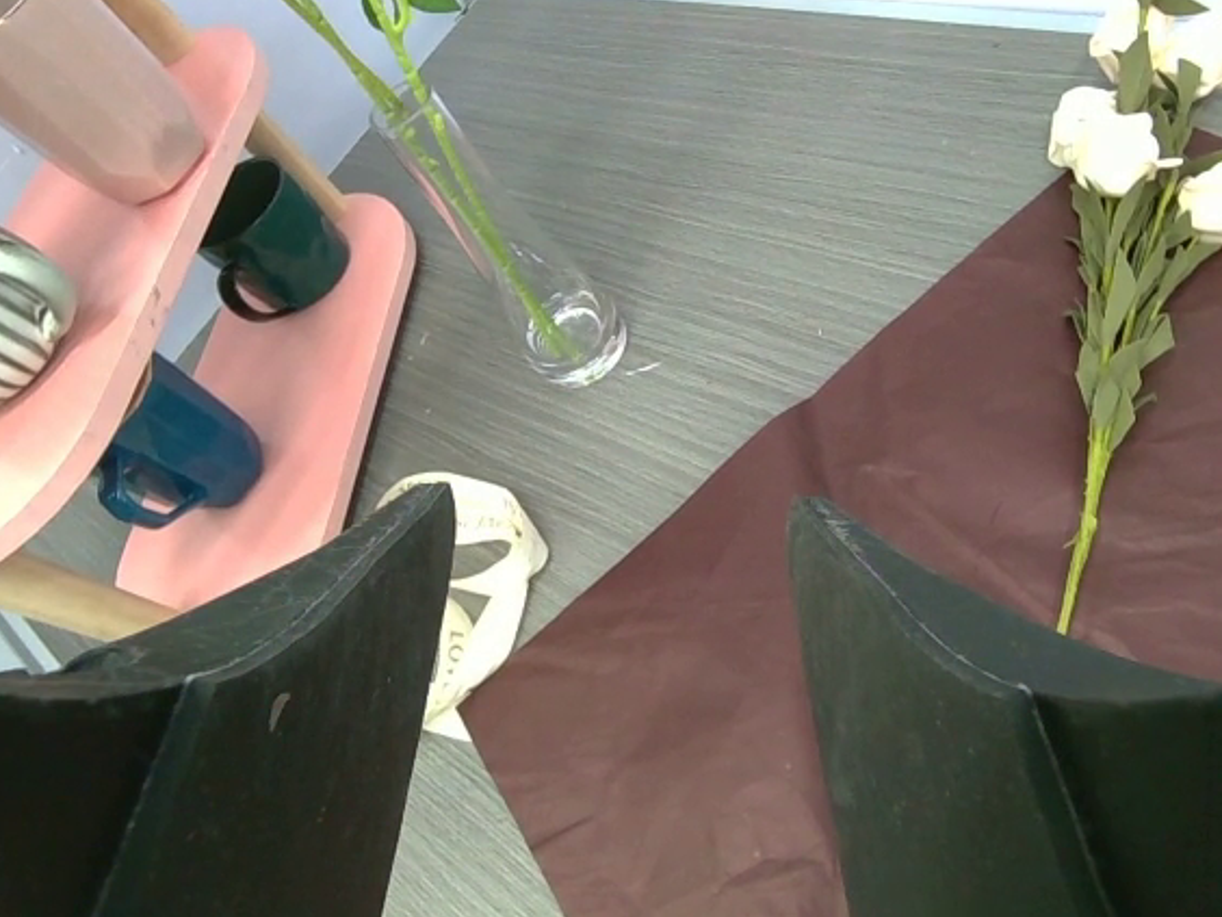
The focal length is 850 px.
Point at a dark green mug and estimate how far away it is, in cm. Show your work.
Location: (274, 246)
Edge pixels: (220, 286), (313, 202)
Span in the image = √((313 - 220)² + (286 - 202)²) = 125 px
Actual span ≈ 9.2 cm
Depth = focal length · actual span / span in the image = 850 · 9.2 / 125 = 62.6 cm
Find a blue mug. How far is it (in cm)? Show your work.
Location: (183, 451)
Edge pixels: (149, 527), (215, 397)
Span in the image = √((215 - 149)² + (527 - 397)²) = 146 px
Actual span ≈ 9.2 cm
Depth = focal length · actual span / span in the image = 850 · 9.2 / 146 = 53.6 cm
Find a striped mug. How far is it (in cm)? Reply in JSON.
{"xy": [5, 300], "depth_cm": 39.5}
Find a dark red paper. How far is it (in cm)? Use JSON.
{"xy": [644, 738], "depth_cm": 42.2}
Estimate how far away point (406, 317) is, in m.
0.649
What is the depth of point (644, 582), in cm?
46.3
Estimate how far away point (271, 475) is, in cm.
57.7
